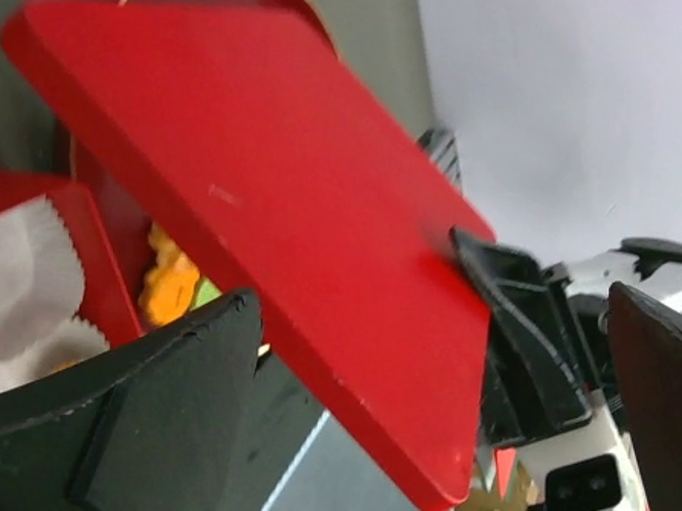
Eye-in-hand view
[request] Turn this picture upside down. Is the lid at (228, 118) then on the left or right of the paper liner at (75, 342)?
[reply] left
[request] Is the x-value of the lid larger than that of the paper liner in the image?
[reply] yes
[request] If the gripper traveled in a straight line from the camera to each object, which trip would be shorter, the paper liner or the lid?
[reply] the lid
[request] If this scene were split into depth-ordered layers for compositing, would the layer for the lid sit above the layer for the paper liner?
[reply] yes
